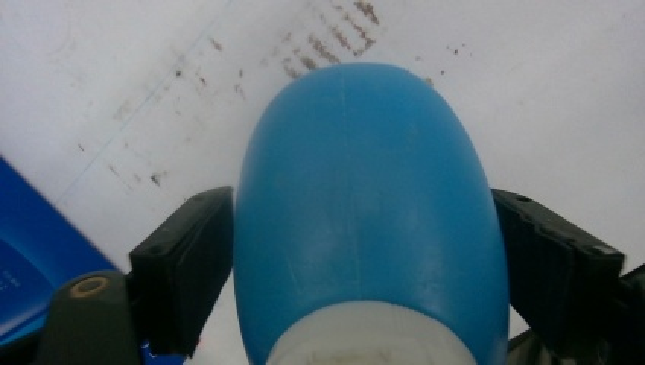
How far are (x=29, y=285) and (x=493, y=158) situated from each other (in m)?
0.301

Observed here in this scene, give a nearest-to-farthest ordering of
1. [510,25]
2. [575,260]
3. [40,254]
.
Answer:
[575,260] < [510,25] < [40,254]

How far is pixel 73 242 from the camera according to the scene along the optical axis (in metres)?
0.243

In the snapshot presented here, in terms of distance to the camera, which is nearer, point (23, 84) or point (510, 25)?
point (510, 25)

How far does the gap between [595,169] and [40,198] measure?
1.257 feet

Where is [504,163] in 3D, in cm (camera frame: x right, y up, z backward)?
(11.5, 1.2, -20.8)

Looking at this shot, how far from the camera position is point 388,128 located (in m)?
0.079

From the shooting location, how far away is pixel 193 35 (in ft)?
0.677

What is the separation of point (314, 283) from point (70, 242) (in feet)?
0.840

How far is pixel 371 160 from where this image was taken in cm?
7.4

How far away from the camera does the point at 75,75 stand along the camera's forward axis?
22.1 cm

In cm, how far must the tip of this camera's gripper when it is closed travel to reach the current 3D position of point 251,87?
13.2

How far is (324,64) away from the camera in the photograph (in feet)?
0.666

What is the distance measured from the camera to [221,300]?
25.7cm

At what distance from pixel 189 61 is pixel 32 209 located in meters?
0.158

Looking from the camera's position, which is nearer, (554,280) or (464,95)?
(554,280)

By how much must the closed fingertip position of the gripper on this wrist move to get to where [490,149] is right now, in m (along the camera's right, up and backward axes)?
(0.096, 0.028, -0.094)

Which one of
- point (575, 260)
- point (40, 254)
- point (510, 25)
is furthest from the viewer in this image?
point (40, 254)

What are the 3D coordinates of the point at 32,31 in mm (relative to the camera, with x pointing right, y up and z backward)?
(-191, 100, -216)

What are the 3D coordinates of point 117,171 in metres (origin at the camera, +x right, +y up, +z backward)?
(-0.148, 0.009, -0.236)

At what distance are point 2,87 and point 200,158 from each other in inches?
5.76

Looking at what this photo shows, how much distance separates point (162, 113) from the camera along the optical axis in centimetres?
22.2

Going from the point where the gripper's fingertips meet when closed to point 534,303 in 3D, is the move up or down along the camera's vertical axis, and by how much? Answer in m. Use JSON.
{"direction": "down", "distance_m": 0.021}

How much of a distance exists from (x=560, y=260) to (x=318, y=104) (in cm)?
6.5

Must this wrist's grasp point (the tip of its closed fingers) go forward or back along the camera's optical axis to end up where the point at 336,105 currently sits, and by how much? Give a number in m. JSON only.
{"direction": "back", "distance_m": 0.031}

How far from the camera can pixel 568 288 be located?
0.225 ft

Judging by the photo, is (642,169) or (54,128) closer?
(642,169)
